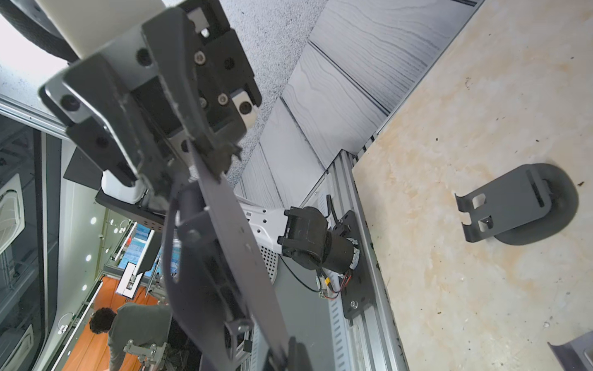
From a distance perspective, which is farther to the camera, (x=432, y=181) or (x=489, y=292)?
(x=432, y=181)

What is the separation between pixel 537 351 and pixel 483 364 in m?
0.05

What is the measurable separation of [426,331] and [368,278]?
121mm

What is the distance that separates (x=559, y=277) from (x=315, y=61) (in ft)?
1.66

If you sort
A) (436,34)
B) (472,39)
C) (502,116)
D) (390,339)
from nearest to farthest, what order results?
(502,116) < (390,339) < (472,39) < (436,34)

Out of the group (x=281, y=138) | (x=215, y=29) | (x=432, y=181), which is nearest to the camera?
(x=215, y=29)

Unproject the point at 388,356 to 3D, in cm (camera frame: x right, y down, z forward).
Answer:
(12.4, 21.5, 37.3)

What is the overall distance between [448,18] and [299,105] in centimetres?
32.8

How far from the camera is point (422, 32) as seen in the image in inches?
22.16

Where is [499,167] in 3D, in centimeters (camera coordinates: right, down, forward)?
(24.1, -1.9, 33.8)

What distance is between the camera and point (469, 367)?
11.26 inches

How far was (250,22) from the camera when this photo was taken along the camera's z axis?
55.1cm

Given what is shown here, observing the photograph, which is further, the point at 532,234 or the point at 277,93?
the point at 277,93

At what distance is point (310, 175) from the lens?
771 millimetres

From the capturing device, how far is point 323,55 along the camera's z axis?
1.932 feet

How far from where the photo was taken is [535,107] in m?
0.33

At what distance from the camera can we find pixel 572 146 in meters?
0.28

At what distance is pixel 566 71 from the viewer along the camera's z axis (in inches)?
12.33

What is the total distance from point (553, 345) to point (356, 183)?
0.40 m

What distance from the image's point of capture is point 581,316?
0.758 ft

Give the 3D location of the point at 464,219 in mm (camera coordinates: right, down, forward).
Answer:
(210, 40, 353)

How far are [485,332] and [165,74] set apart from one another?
35.1 centimetres
